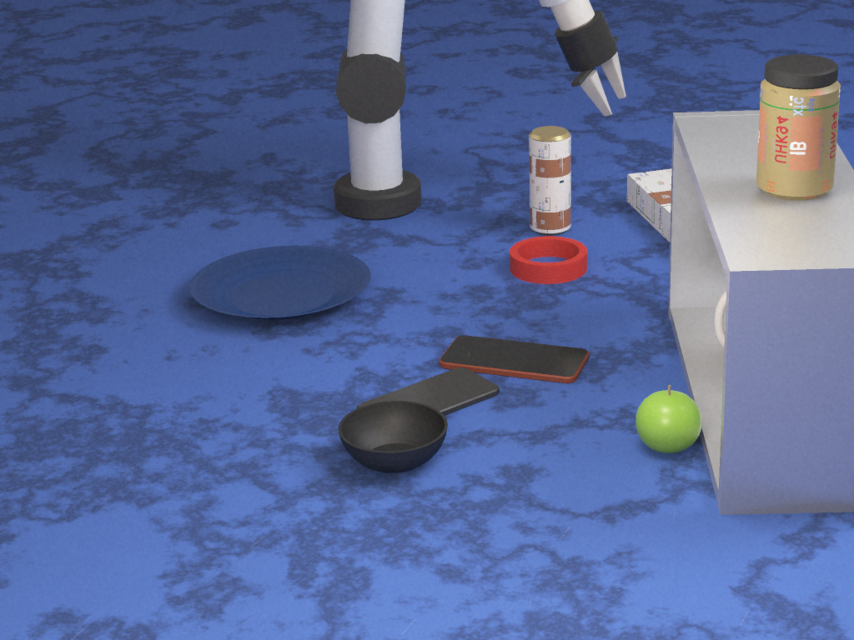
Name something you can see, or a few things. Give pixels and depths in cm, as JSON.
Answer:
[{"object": "jar", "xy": [798, 127], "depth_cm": 157.0}, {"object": "can", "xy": [550, 180], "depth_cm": 216.0}]

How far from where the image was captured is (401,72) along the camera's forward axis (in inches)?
86.48

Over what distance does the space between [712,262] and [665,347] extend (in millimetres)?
117

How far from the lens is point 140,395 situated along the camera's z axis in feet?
5.983

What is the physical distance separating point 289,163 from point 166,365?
670 millimetres

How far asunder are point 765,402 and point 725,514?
0.119 meters

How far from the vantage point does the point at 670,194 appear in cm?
220.4

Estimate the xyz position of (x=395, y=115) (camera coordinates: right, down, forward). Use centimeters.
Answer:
(-4.1, -27.1, 224.8)

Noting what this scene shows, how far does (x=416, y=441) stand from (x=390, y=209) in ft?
2.069

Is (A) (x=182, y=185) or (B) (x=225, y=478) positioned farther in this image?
(A) (x=182, y=185)

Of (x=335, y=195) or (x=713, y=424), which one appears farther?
(x=335, y=195)

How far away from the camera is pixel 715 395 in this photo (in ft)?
5.717

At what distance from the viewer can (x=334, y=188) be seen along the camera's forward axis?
90.32 inches

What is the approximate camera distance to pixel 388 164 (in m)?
2.263

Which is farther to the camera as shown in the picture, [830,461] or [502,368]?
[502,368]

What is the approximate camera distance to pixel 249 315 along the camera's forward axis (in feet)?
6.483

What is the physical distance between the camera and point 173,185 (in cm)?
242.4

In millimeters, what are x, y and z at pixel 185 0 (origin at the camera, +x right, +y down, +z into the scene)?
(-487, -645, 3419)
